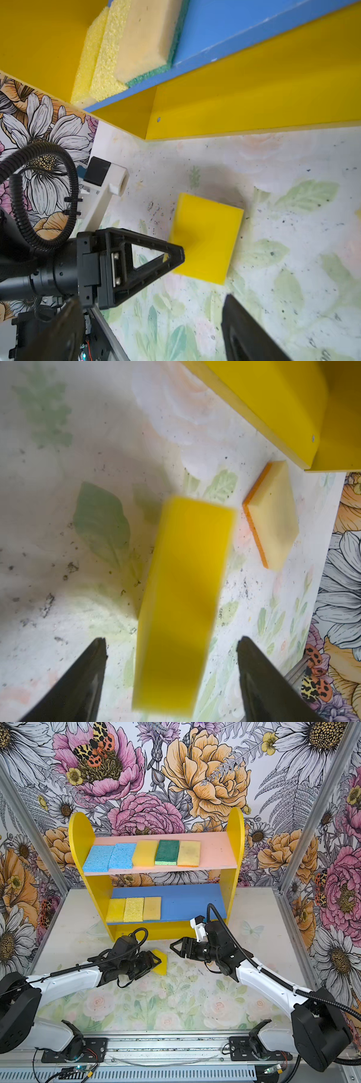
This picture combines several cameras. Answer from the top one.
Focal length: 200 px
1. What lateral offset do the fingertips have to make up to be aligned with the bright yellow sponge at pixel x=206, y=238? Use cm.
right 6.3 cm
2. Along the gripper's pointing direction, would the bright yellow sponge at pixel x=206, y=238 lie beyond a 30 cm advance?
nope
